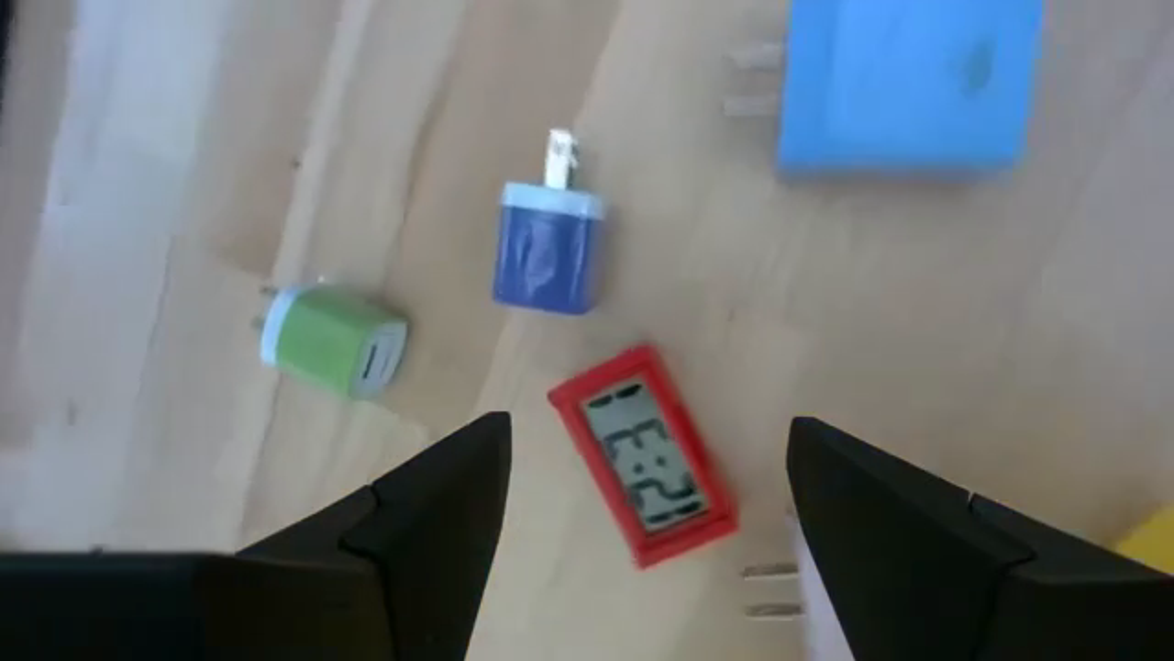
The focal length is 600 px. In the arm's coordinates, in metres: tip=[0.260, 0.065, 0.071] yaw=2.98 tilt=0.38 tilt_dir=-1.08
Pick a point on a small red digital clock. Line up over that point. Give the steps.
Small red digital clock: pixel (620, 406)
Going straight down, the gripper lands at: (686, 383)
Offset right in the image ≈ -0.019 m
Offset up in the image ≈ -0.006 m
Image right, in the arm's axes = (cos(yaw), sin(yaw)) = (cos(2.98), sin(2.98)) = (-0.987, 0.161)
Image up, in the arm's axes = (-sin(yaw), cos(yaw)) = (-0.161, -0.987)
Move = offset right × image right + offset up × image up = -0.019 × (-0.987, 0.161) + (-0.006) × (-0.161, -0.987) = (0.020, 0.003) m
Target = tip + move = (0.260, 0.065) + (0.020, 0.003) = (0.280, 0.068) m
Distance to move = √(0.020² + 0.003²) = 0.02022 m
Lined up to begin with (within 0.02 m)? 0.02022 ≥ 0.02, so no
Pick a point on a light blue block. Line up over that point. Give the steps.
Light blue block: pixel (910, 70)
Going straight down, the gripper lands at: (686, 383)
Offset right in the image ≈ 0.056 m
Offset up in the image ≈ 0.082 m
Image right, in the arm's axes = (cos(yaw), sin(yaw)) = (cos(2.98), sin(2.98)) = (-0.987, 0.161)
Image up, in the arm's axes = (-sin(yaw), cos(yaw)) = (-0.161, -0.987)
Move = offset right × image right + offset up × image up = 0.056 × (-0.987, 0.161) + 0.082 × (-0.161, -0.987) = (-0.068, -0.072) m
Target = tip + move = (0.260, 0.065) + (-0.068, -0.072) = (0.192, -0.007) m
Distance to move = √((-0.068)² + (-0.072)²) = 0.099 m
Lined up to begin with (within 0.02 m)? 0.099 ≥ 0.02, so no
